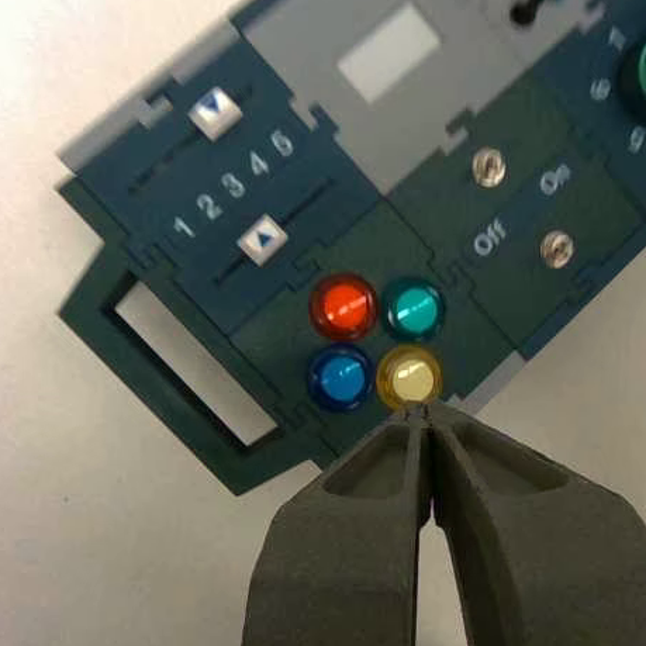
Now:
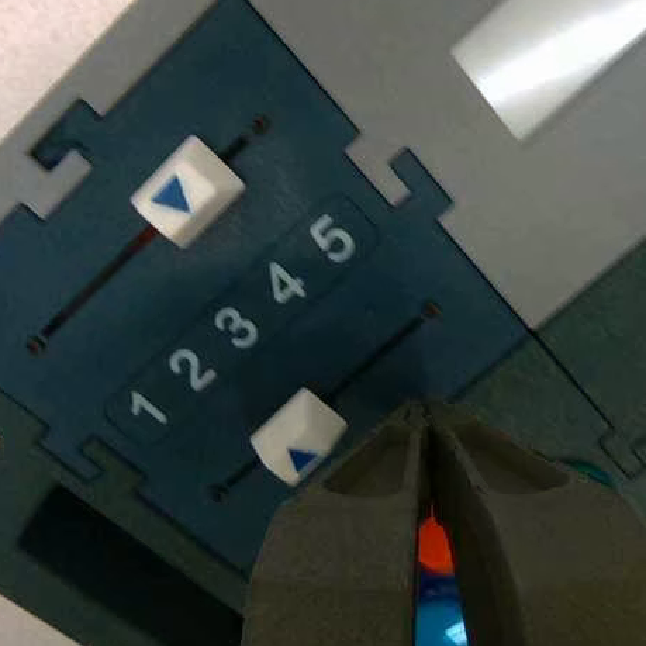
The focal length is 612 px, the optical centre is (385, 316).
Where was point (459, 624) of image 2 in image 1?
[354, 364]
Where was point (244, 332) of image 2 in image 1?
[236, 188]
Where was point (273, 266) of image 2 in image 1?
[253, 154]
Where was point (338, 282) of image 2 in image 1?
[285, 164]
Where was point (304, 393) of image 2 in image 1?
[266, 215]
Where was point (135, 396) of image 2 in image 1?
[178, 220]
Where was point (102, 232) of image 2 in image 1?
[173, 133]
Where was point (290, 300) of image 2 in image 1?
[261, 172]
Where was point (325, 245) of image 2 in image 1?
[278, 145]
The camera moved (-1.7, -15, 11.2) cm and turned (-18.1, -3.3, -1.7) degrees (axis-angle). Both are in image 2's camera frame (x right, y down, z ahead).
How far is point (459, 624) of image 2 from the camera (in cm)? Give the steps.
In image 1: (354, 364)
Lens distortion: small
With the camera's turn undone = (354, 364) rotated by (18.1, 3.3, 1.7) degrees = (391, 167)
Disparity in y = 167 - 624 = -457 px
Pixels from centre = 167 - 316 = -149 px
Depth = (focal length * move down - pixels from centre * move ahead) / disparity = (612 * (-15) - (-149) * 11.2) / (-457) = (-9180 - (-1668.8)) / (-457) = -7511.2 / (-457) = 16.4 cm
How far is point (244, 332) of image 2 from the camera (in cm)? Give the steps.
In image 1: (236, 188)
Lens distortion: small
With the camera's turn undone = (236, 188) rotated by (18.1, 3.3, 1.7) degrees = (264, -37)
Disparity in y = -37 - 332 = -369 px
Pixels from centre = -37 - 316 = -353 px
Depth = (focal length * move down - pixels from centre * move ahead) / disparity = (612 * (-15) - (-353) * 11.2) / (-369) = (-9180 - (-3953.6)) / (-369) = -5226.4 / (-369) = 14.2 cm
